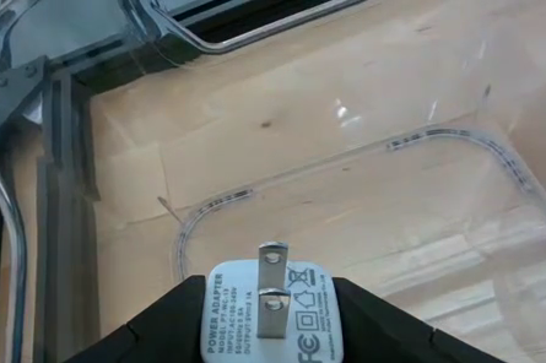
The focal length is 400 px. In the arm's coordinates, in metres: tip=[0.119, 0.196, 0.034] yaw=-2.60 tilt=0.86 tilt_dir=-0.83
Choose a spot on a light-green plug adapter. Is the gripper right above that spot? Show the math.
Light-green plug adapter: pixel (269, 331)
Where the gripper would land: (264, 294)
Offset right in the image ≈ 0.003 m
Offset up in the image ≈ -0.015 m
Image right, in the arm's axes = (cos(yaw), sin(yaw)) = (cos(-2.60), sin(-2.60)) = (-0.857, -0.516)
Image up, in the arm's axes = (-sin(yaw), cos(yaw)) = (0.516, -0.857)
Move = offset right * image right + offset up * image up = 0.003 * (-0.857, -0.516) + (-0.015) * (0.516, -0.857) = (-0.010, 0.011) m
New position = tip + move = (0.119, 0.196) + (-0.010, 0.011) = (0.109, 0.207) m
Distance to move = sqrt((-0.010)^2 + 0.011^2) = 0.015 m
Lined up (within 0.02 m)? 0.015 < 0.02, so yes
